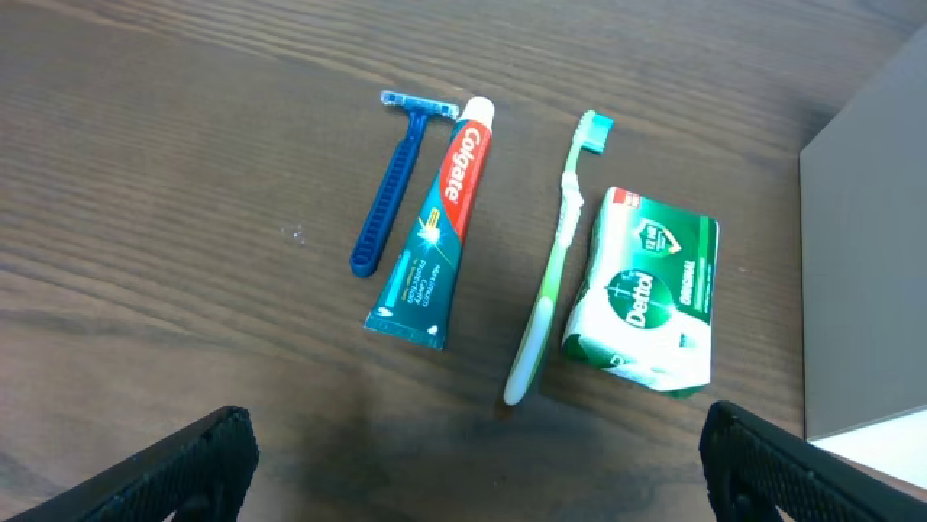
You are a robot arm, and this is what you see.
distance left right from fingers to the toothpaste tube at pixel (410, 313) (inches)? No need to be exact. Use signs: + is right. -1
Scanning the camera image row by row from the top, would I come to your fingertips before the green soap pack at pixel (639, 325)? no
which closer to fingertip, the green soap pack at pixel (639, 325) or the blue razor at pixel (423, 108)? green soap pack
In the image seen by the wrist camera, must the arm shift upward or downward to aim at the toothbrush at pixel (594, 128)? up
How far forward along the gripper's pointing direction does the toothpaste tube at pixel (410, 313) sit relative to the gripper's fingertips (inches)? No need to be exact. 4
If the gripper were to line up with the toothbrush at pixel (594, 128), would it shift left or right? right
